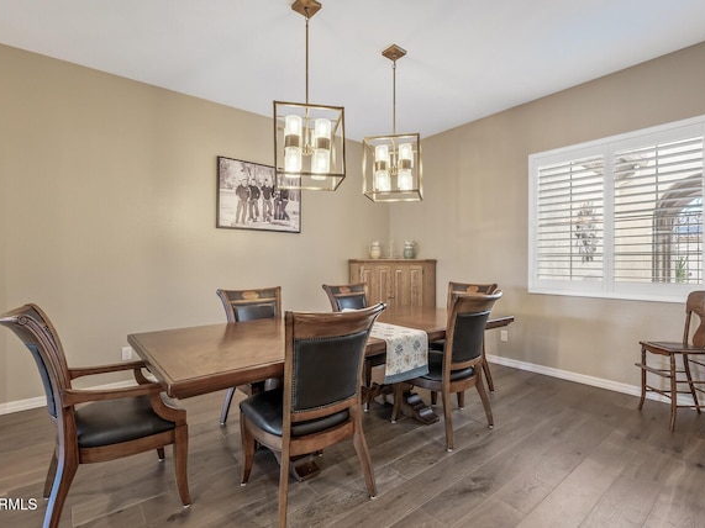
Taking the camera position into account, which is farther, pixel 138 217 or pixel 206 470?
pixel 138 217

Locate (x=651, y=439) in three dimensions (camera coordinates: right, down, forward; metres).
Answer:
(1.95, 1.15, 2.46)

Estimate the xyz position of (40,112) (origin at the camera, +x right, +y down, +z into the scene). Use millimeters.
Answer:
(-2503, -1211, 2907)

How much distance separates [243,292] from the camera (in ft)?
9.60

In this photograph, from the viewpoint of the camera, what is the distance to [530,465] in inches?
84.8

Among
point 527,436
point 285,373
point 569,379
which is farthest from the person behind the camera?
point 569,379

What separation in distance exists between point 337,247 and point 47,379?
3601 millimetres

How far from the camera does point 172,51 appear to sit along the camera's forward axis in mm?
2900

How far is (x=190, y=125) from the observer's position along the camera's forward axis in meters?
3.65

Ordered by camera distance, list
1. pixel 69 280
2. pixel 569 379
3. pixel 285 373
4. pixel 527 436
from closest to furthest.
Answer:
pixel 285 373, pixel 527 436, pixel 69 280, pixel 569 379

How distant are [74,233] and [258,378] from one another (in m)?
2.55

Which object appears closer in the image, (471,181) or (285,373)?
(285,373)

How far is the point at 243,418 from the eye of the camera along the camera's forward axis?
189cm

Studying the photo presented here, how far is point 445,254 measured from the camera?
15.7 feet

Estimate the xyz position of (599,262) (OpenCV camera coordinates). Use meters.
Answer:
(2.29, -0.02, 3.49)

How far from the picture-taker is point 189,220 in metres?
3.65

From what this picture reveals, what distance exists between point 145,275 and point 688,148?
15.5ft

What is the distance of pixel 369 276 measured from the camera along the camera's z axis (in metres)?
4.83

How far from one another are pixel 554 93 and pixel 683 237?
176 centimetres

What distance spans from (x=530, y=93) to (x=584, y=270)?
71.6 inches

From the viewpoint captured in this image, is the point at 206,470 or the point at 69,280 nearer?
the point at 206,470

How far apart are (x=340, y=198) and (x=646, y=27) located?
10.7 ft

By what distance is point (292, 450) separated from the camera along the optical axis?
5.28 ft
